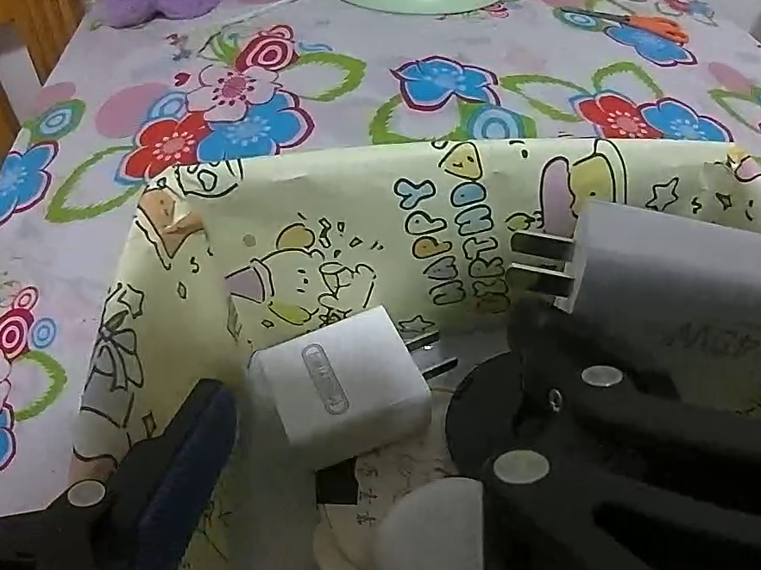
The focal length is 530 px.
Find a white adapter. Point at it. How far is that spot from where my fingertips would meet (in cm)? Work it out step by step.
Where the fingertips would meet: at (398, 387), depth ≈ 13.1 cm
White adapter: at (349, 391), depth ≈ 15.6 cm
Forward = object depth - fingertip depth = 15.6 - 13.1 = 2.5 cm
Right of the fingertips ≈ -1.5 cm
Down from the fingertips ≈ 0.8 cm
Straight-line distance = sqrt(forward^2 + right^2 + down^2) = sqrt(2.5^2 + (-1.5)^2 + 0.8^2) = 3.0 cm
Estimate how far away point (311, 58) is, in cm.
37.1
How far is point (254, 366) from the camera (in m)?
0.168
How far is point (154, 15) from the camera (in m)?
0.438
